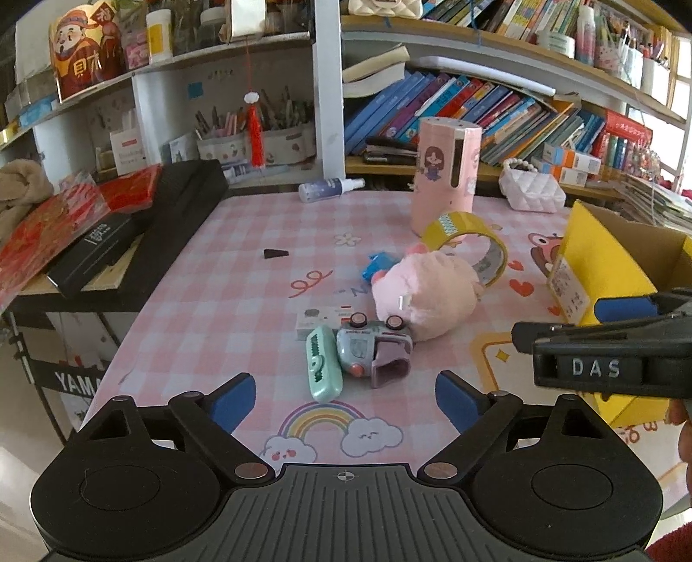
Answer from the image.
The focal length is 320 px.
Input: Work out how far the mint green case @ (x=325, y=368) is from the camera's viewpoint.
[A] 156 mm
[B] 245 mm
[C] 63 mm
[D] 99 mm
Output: [B] 245 mm
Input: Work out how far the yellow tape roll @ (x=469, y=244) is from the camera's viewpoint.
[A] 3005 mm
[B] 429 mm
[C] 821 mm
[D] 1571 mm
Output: [B] 429 mm
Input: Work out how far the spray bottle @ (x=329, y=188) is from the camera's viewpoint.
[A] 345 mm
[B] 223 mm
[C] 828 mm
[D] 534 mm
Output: [D] 534 mm
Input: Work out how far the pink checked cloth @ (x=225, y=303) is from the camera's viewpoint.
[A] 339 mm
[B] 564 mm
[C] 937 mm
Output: [A] 339 mm
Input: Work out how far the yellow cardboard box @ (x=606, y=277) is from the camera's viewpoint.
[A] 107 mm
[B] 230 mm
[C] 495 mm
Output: [B] 230 mm
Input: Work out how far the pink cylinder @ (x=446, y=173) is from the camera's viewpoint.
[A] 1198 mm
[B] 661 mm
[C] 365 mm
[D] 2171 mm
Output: [C] 365 mm
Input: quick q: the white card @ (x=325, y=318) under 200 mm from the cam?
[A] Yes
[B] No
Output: [B] No
